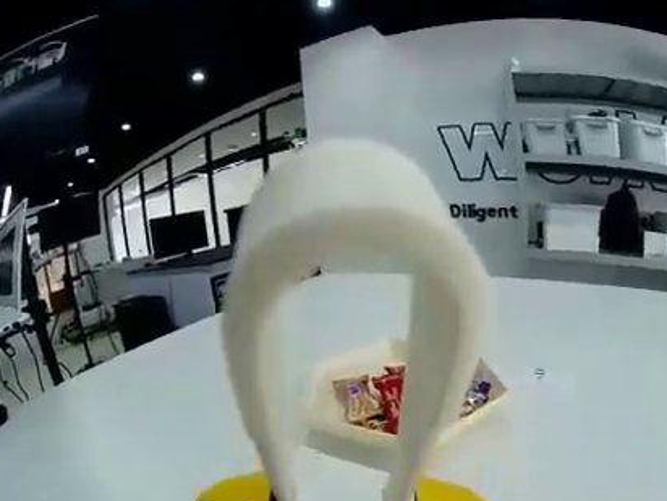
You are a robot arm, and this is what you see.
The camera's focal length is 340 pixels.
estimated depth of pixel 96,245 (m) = 4.89
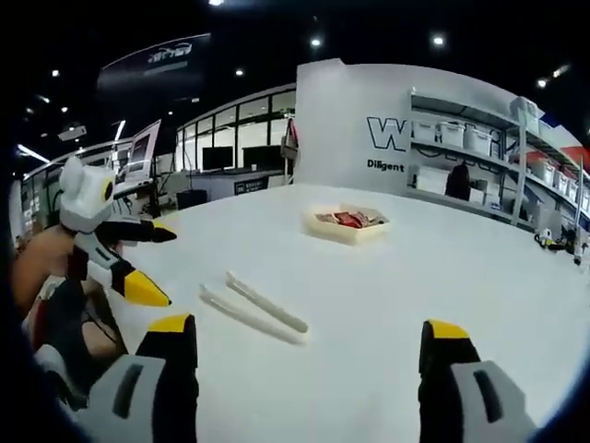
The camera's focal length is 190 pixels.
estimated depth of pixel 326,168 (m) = 2.71
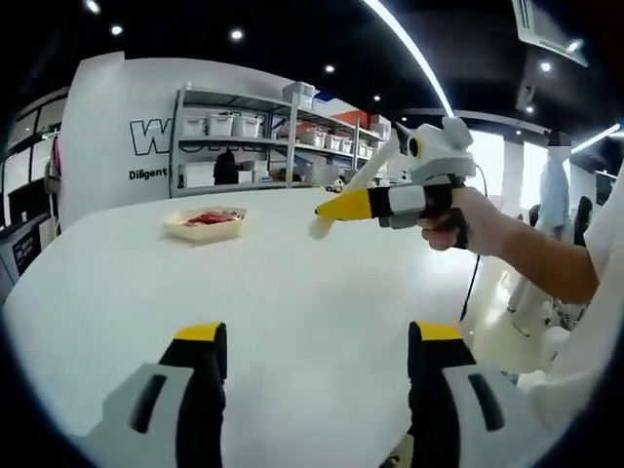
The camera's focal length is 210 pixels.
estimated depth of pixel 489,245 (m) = 0.18
